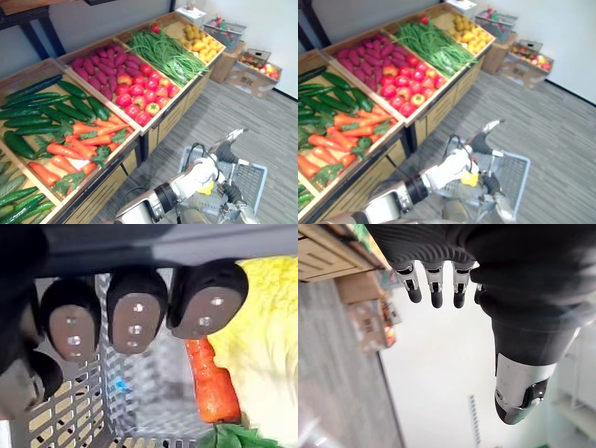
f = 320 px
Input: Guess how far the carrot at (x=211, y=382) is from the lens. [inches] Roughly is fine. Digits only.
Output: 13
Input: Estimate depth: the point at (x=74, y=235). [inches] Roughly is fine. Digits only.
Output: 3
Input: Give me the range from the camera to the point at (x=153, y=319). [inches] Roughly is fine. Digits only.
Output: 4
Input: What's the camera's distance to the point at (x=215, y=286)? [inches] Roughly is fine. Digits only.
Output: 3
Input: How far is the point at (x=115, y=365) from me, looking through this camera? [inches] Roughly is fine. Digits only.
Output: 15
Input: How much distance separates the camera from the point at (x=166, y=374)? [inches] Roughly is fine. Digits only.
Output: 14
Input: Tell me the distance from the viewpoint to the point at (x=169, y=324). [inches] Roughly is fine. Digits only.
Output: 4
